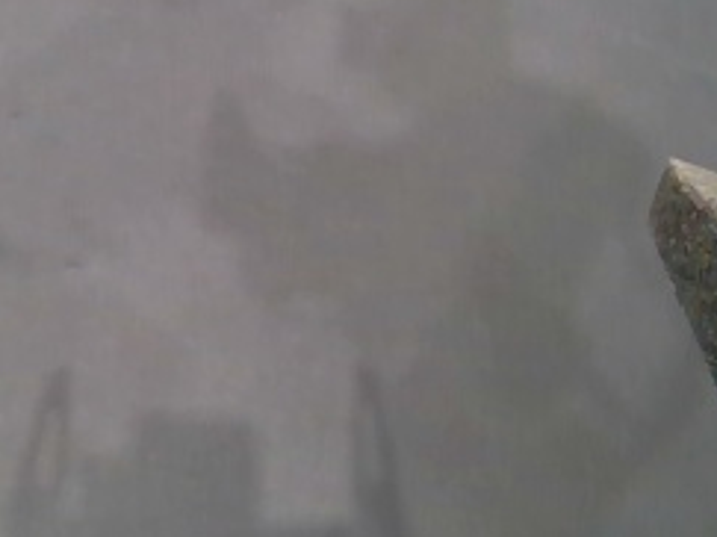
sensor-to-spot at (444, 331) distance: 344 mm
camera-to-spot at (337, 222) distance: 342 mm
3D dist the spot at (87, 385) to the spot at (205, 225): 69 mm
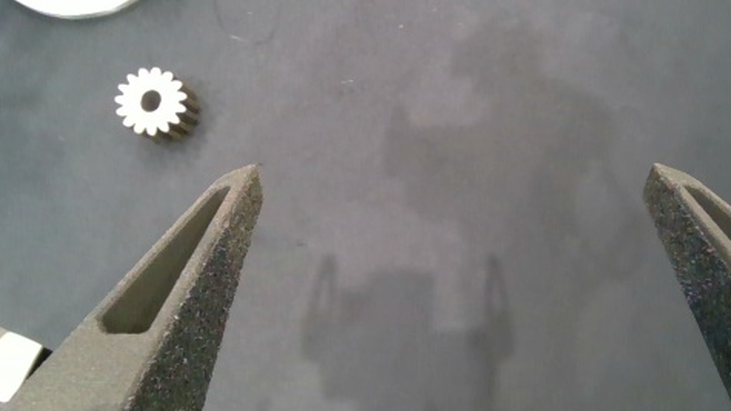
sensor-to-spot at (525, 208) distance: 322 mm
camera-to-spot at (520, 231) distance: 320 mm
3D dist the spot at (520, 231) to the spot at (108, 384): 284 mm
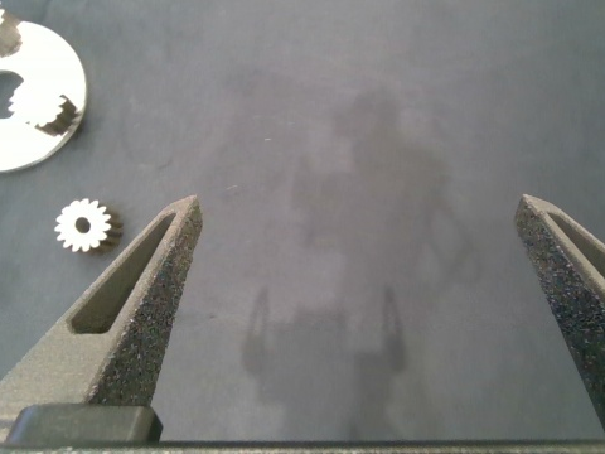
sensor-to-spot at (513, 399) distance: 330 mm
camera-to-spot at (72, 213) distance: 333 mm
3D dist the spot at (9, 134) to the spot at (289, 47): 256 mm
